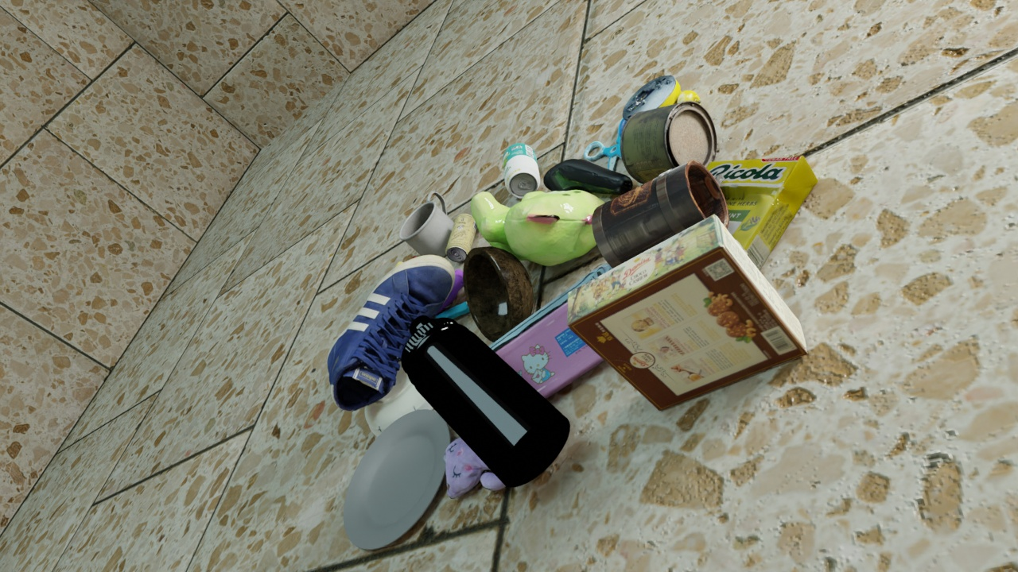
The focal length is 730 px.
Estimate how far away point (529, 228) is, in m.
0.880
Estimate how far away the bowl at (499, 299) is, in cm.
91.2
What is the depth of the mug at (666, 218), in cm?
72.7
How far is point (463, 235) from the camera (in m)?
1.148
